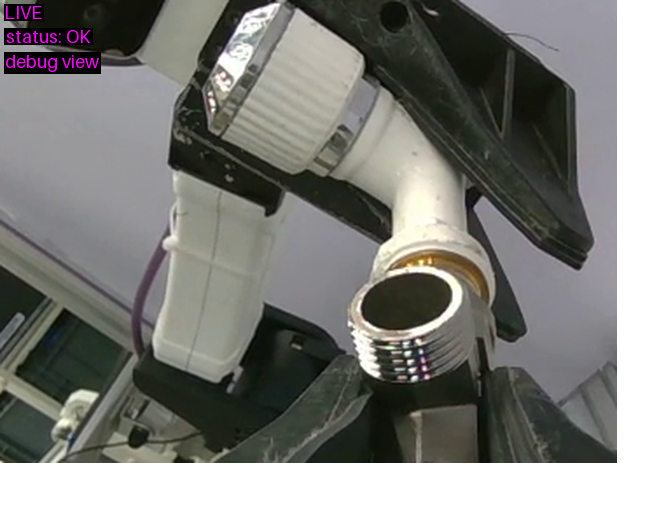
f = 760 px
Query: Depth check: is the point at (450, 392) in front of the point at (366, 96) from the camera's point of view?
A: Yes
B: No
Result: A: Yes
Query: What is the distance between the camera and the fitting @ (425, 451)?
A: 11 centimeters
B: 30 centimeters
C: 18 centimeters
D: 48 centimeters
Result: A: 11 centimeters
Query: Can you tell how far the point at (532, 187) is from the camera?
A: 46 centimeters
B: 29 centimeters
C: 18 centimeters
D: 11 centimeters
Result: C: 18 centimeters
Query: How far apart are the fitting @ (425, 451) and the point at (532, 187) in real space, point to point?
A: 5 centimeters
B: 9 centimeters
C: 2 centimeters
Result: B: 9 centimeters
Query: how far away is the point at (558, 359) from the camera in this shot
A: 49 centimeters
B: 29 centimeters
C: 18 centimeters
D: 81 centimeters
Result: D: 81 centimeters
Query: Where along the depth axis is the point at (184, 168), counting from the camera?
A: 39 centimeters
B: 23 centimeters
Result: A: 39 centimeters
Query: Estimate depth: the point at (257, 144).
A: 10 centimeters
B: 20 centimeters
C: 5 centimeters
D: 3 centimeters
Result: B: 20 centimeters
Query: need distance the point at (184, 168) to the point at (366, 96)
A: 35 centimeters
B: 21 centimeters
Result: B: 21 centimeters
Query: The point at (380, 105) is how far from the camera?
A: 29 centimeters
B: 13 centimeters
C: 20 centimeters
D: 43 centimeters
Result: C: 20 centimeters
